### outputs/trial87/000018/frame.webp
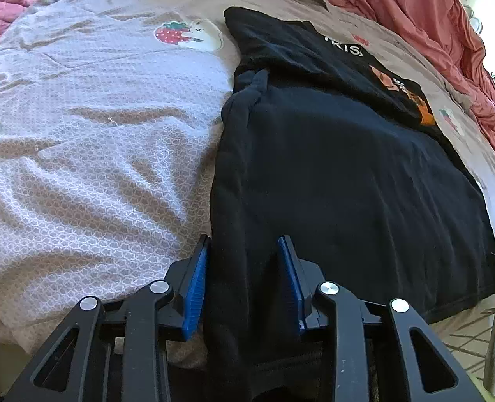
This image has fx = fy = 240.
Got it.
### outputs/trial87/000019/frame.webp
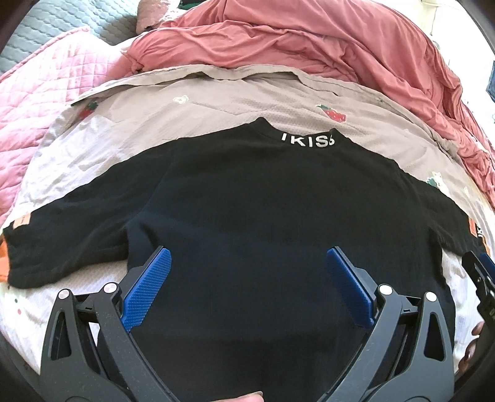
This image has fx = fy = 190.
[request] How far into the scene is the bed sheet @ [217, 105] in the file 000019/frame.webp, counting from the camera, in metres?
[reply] 0.323
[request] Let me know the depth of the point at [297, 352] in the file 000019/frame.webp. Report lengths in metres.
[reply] 0.107
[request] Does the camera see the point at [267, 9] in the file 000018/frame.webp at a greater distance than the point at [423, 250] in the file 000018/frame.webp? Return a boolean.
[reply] True
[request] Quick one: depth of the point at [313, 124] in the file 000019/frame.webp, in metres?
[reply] 0.306
